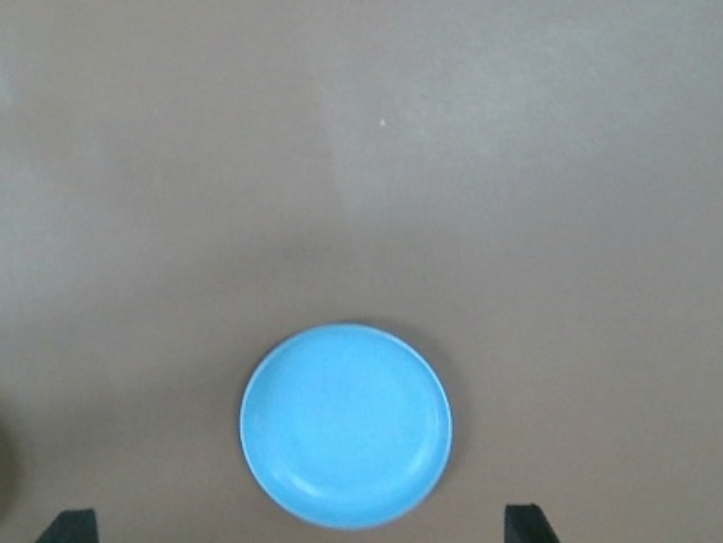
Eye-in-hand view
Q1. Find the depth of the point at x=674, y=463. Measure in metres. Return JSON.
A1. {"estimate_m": 0.665}

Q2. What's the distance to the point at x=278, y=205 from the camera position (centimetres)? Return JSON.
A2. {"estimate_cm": 64.4}

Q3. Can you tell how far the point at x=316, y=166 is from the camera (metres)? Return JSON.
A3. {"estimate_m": 0.637}

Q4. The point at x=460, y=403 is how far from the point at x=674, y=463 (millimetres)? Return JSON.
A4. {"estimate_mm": 214}

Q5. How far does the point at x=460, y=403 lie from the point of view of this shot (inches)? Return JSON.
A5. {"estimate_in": 26.2}

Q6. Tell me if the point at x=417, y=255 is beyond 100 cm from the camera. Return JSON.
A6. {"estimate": false}

